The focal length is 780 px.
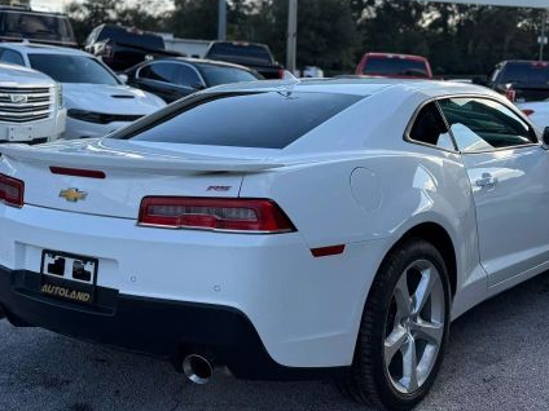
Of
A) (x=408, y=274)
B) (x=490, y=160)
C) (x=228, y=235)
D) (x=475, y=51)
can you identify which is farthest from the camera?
(x=475, y=51)

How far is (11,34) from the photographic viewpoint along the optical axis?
19.9m

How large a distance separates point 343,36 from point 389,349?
40.1 m

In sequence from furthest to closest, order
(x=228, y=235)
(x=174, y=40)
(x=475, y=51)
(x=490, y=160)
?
(x=475, y=51)
(x=174, y=40)
(x=490, y=160)
(x=228, y=235)

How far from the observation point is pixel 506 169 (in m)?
4.43

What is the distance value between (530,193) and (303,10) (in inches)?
1478

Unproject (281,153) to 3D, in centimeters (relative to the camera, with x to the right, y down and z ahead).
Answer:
(3, -23, 336)

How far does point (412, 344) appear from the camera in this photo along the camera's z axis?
362 cm

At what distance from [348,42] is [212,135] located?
40.1m

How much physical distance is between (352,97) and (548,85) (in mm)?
13001

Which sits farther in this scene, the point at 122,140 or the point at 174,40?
the point at 174,40

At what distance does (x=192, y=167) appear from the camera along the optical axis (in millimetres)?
3031

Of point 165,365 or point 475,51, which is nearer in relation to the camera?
point 165,365

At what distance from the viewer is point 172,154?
3.54 m

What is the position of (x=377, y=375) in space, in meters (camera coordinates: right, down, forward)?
(0.44, 0.72, 3.34)

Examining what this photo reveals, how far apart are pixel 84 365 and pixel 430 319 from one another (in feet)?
5.83

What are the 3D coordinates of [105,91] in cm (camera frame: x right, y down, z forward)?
(-251, -171, 1162)

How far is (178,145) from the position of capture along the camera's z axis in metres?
3.79

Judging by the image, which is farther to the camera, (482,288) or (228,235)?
(482,288)

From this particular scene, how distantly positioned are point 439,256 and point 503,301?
5.86 ft

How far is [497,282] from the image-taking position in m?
4.38

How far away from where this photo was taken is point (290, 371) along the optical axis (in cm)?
307

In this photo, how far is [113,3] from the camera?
6911 cm
